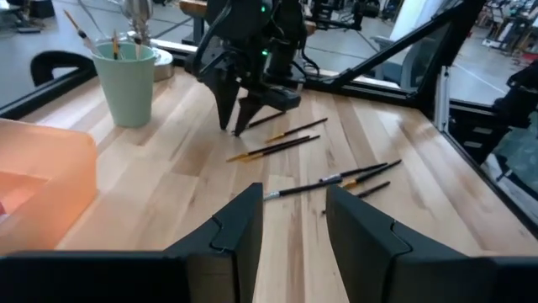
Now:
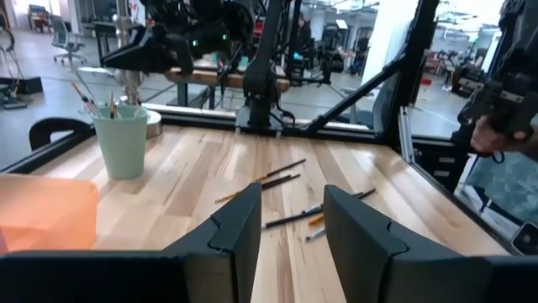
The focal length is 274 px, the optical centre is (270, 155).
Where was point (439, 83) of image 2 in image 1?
[480, 37]
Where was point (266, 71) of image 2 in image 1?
[293, 11]
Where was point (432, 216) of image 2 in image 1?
[461, 197]
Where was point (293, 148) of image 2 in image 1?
[315, 104]
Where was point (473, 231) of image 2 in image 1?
[506, 218]
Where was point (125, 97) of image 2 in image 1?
[133, 32]
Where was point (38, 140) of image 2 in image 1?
[40, 75]
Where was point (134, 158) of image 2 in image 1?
[139, 105]
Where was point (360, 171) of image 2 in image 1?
[386, 137]
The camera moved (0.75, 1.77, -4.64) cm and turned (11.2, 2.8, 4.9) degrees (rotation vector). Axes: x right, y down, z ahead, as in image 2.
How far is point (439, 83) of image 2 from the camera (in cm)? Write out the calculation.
Same point in image 1: (480, 37)
Lens distortion: small
Corrected for the turn = (480, 37) rotated by (-11.2, -2.8, -4.9) degrees = (439, 84)
Shift in y = 84 - 83 = 1 px, too small to triangulate
Depth by eye ≈ 423.1 cm
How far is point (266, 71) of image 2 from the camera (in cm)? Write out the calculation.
Same point in image 1: (293, 11)
Lens distortion: small
Corrected for the turn = (293, 11) rotated by (-11.2, -2.8, -4.9) degrees = (269, 73)
Shift in x = 269 - 266 = 3 px, too small to triangulate
Depth by eye ≈ 67.0 cm
